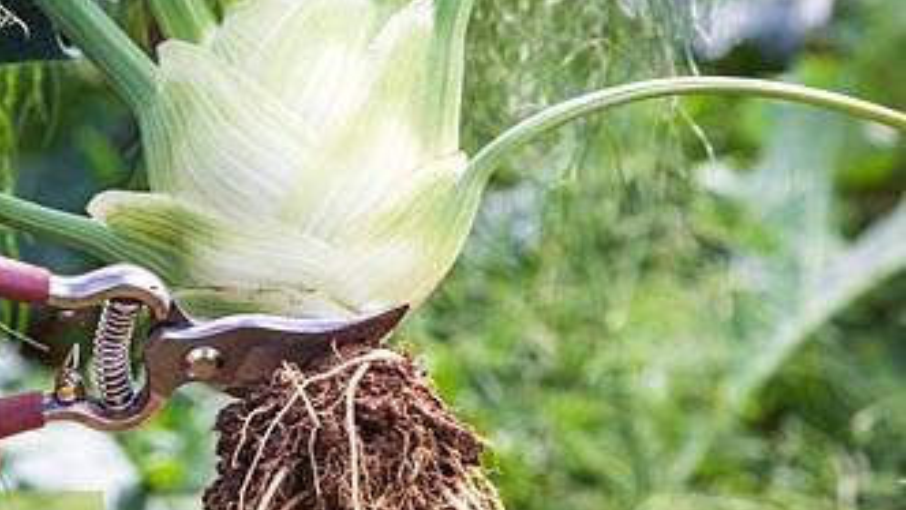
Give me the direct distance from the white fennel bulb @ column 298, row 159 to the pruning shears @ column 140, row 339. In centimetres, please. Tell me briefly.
7.4 centimeters or so.
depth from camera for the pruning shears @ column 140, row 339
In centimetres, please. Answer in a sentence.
The pruning shears @ column 140, row 339 sit about 107.2 centimeters away.
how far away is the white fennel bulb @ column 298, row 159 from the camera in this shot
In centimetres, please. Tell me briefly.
Close to 110.7 centimeters.
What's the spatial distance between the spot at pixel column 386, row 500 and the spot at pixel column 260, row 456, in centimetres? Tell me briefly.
Around 3.6 centimeters.
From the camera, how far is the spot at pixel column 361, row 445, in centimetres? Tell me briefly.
About 107.7 centimeters.
